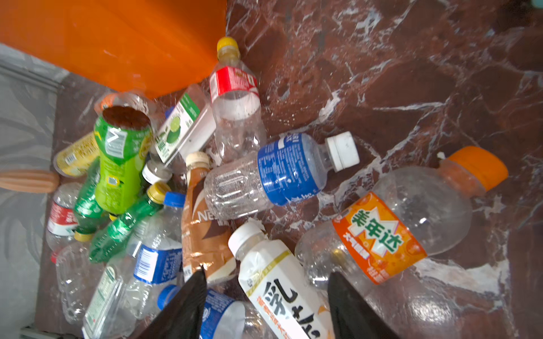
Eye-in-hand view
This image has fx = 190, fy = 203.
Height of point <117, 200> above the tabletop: 6 centimetres
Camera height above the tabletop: 22 centimetres
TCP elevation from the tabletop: 13 centimetres
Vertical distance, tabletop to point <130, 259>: 5 centimetres
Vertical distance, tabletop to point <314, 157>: 5 centimetres
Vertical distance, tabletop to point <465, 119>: 0 centimetres
